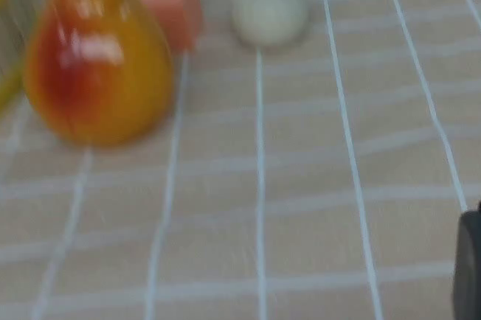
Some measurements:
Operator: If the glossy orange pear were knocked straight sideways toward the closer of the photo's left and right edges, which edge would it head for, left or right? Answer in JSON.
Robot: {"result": "left"}
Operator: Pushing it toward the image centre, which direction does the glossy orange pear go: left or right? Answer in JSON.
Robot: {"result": "right"}
